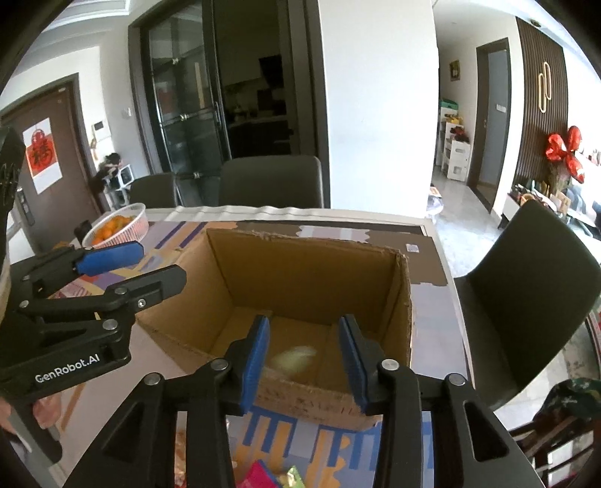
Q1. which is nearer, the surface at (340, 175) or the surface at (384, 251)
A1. The surface at (384, 251)

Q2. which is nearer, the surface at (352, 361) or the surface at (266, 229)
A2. The surface at (352, 361)

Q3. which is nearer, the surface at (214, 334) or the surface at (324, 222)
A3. The surface at (214, 334)

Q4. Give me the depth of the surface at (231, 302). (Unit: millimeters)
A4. 343 mm

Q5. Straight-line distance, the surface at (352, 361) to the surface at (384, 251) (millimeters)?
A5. 149 mm

